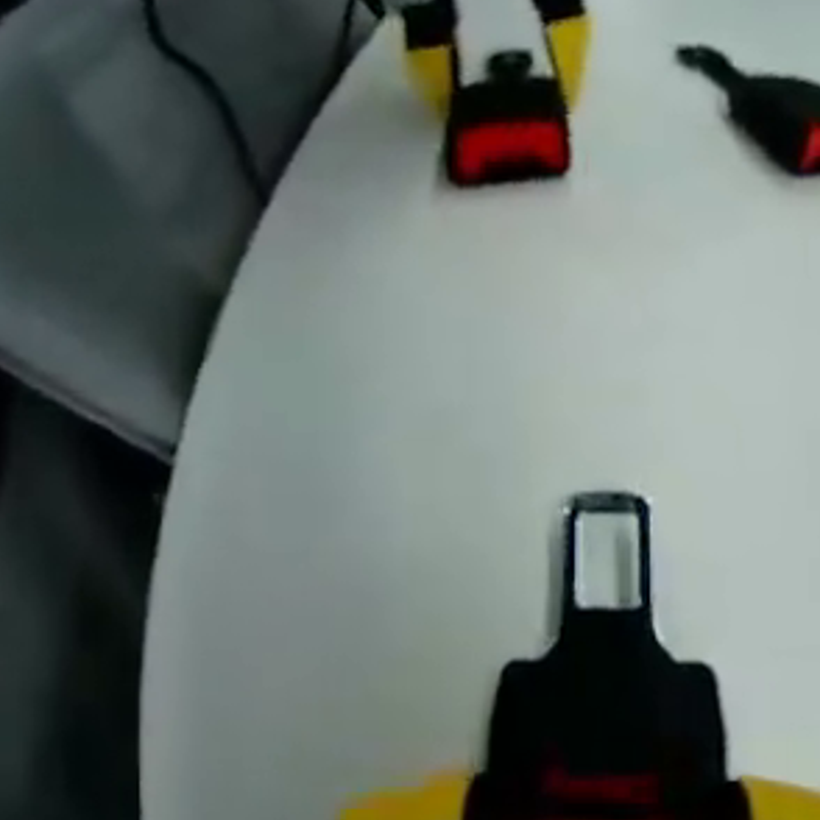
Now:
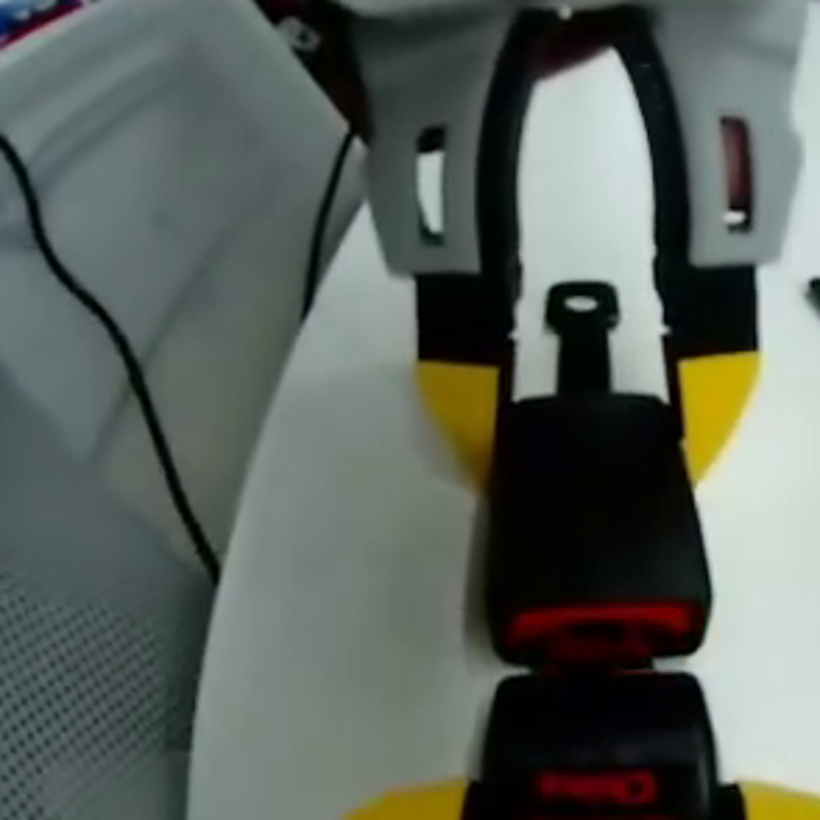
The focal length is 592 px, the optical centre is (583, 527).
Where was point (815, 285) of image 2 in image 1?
[682, 53]
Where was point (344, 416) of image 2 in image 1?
[359, 126]
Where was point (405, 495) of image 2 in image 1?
[398, 147]
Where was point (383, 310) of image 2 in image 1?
[385, 84]
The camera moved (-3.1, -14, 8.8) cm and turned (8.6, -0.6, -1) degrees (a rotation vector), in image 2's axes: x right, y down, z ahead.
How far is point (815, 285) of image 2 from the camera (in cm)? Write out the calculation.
Same point in image 1: (682, 53)
Lens distortion: too large to triangulate
Depth ≈ 22.0 cm
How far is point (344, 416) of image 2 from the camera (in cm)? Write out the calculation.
Same point in image 1: (359, 126)
Lens distortion: too large to triangulate
Depth ≈ 19.3 cm
